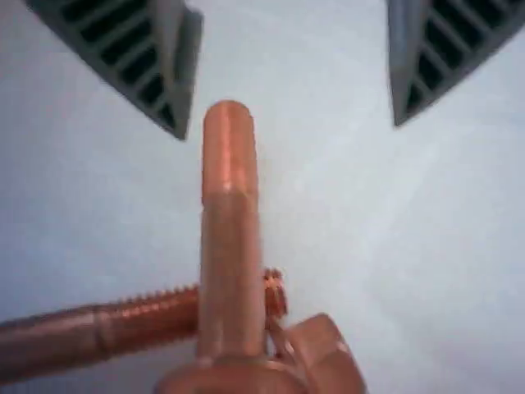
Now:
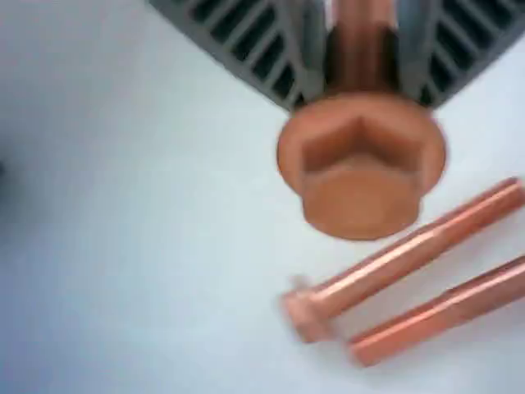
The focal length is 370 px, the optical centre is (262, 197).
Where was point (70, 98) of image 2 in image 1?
out of view
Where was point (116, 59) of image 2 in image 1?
out of view
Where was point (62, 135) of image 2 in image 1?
out of view
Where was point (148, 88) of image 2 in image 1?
out of view
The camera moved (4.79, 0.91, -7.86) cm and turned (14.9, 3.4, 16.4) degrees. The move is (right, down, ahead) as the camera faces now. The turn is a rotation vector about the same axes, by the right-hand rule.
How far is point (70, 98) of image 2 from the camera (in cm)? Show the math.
Same point in image 1: out of view, so can't triangulate
Estimated depth ≈ 22.4 cm
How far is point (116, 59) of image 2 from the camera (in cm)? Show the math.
Same point in image 1: out of view, so can't triangulate
Estimated depth ≈ 22.1 cm
